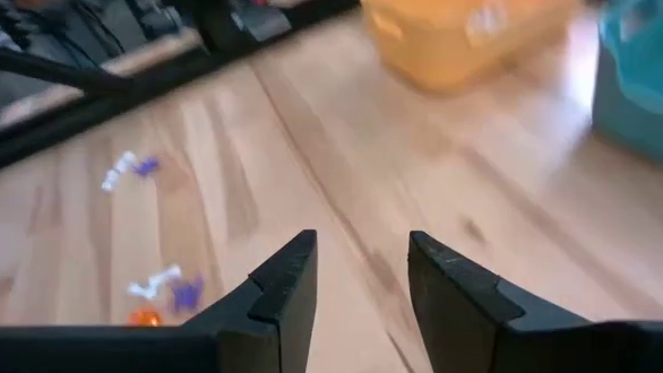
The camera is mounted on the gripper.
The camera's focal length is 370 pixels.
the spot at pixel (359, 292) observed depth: 24 centimetres.
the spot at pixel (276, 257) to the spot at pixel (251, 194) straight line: 24 centimetres.
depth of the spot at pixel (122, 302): 28 centimetres.
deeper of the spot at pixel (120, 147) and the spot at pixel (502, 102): The spot at pixel (120, 147).
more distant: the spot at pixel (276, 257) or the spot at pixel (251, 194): The spot at pixel (251, 194).
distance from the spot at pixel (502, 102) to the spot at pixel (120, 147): 41 centimetres.
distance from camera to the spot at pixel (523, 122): 30 centimetres.
